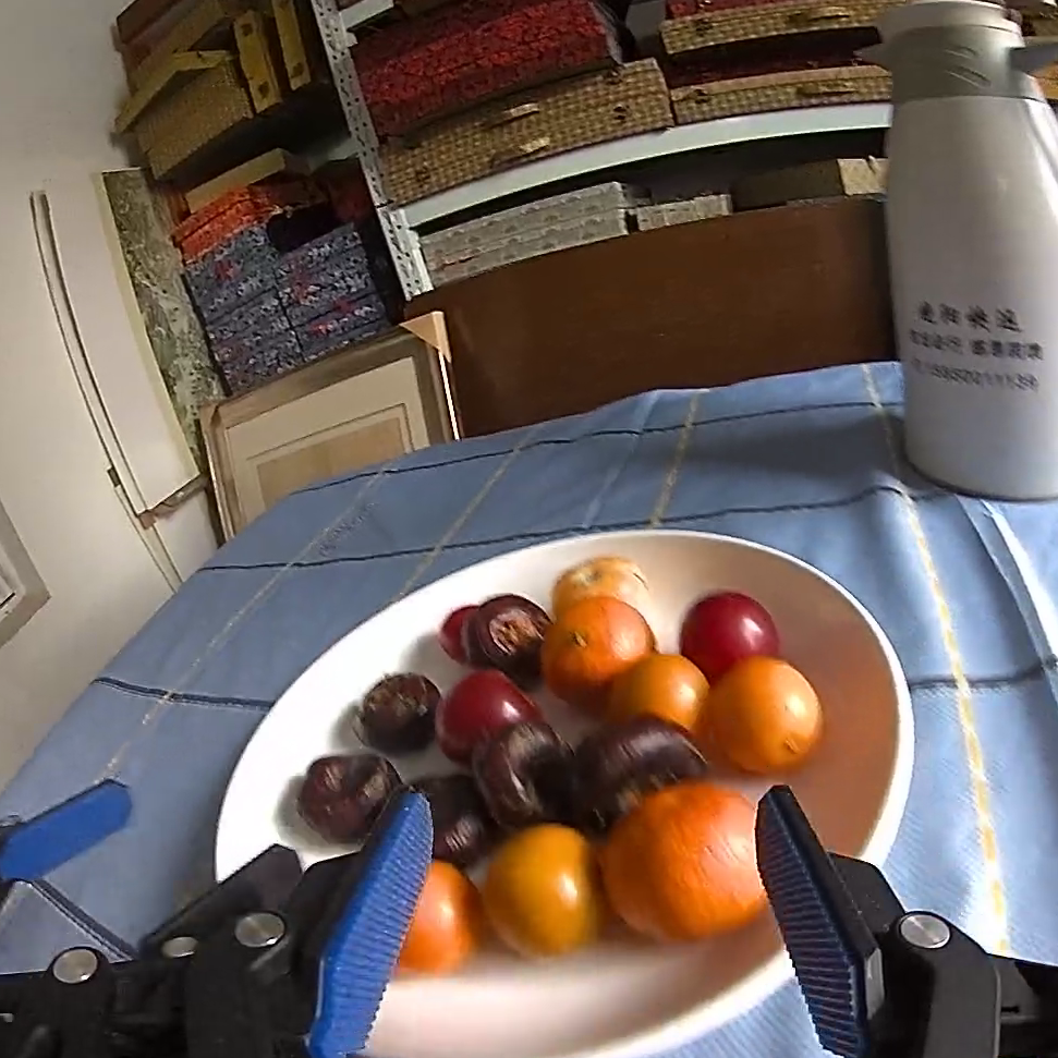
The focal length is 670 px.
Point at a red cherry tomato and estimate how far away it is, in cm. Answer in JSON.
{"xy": [485, 701], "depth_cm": 23.6}
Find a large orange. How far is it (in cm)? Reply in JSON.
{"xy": [679, 863], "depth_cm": 15.7}
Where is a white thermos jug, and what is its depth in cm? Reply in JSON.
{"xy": [994, 247], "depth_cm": 26.3}
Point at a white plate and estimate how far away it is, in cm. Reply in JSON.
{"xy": [606, 1005], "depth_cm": 16.2}
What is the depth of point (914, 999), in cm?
6.5
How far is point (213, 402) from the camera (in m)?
1.373
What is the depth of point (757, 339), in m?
1.051
